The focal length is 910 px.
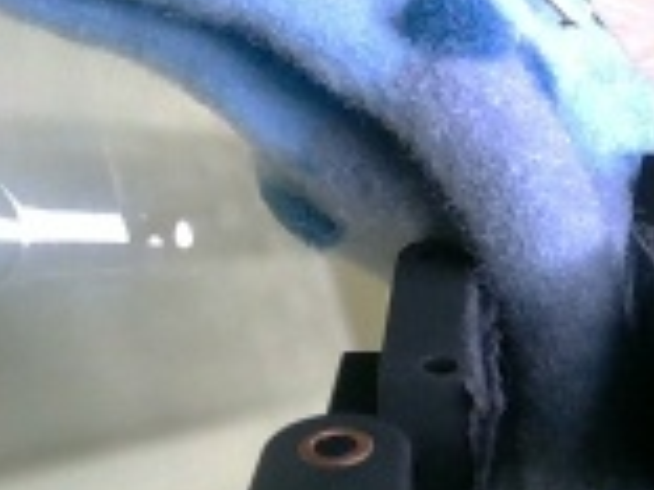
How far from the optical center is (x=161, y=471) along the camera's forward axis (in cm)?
19.6

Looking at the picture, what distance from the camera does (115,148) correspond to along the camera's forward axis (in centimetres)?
21.4

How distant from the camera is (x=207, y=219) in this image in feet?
0.74

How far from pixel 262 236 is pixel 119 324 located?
1.94 inches

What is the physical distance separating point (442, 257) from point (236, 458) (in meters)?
0.13

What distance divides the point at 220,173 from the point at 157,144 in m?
0.02

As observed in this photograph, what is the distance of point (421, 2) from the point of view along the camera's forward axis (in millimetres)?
88

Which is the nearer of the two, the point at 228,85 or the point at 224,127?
the point at 228,85

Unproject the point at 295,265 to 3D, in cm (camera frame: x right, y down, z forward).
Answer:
(-0.7, 0.5, 24.1)

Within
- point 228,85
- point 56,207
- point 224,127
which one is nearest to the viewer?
point 228,85

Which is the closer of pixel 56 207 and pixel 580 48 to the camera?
pixel 580 48

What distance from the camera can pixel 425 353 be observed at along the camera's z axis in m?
0.07

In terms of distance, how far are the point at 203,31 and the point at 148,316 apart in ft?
0.40

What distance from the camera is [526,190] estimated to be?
0.08 metres

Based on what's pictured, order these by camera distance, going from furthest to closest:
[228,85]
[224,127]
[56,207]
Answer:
[224,127] > [56,207] > [228,85]

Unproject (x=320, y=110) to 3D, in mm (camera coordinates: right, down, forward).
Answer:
(0, -14, 94)

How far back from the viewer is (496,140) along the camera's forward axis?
83 mm

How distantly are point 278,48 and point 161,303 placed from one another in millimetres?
127

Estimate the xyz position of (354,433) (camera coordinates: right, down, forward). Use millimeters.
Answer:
(2, 13, 64)

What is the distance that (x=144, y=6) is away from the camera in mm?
92

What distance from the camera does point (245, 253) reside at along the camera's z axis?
23.1 cm

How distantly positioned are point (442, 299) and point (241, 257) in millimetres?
153
